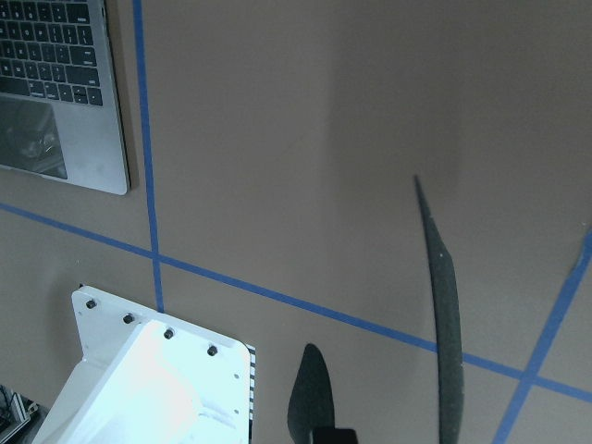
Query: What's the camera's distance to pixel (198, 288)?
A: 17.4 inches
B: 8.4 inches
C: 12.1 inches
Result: A
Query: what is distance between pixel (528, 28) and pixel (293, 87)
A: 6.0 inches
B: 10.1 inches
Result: A
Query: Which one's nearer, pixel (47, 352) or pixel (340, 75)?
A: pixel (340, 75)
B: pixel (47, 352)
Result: A
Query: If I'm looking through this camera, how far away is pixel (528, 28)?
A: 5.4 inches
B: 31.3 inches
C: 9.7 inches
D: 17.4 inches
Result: C
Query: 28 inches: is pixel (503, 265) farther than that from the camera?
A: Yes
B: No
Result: B
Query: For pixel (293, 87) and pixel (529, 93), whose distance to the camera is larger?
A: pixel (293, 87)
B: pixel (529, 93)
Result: A
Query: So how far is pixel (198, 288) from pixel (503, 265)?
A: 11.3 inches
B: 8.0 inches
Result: A
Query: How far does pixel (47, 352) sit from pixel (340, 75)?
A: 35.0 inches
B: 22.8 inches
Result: B
